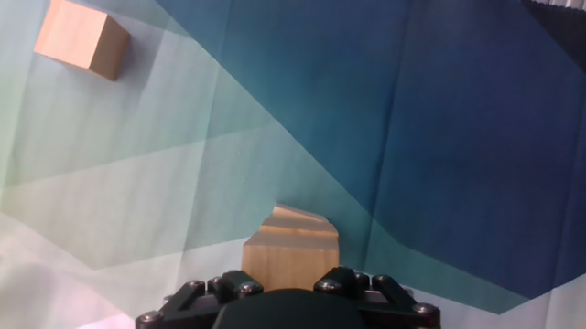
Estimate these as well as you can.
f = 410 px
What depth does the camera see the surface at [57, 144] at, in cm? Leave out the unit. 47.7
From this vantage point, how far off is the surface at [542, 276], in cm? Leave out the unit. 47.8
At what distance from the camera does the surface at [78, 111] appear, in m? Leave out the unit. 0.478
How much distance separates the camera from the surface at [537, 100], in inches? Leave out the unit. 19.1
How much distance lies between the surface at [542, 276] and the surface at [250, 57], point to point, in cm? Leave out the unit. 42.2
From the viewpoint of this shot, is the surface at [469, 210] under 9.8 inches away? No.
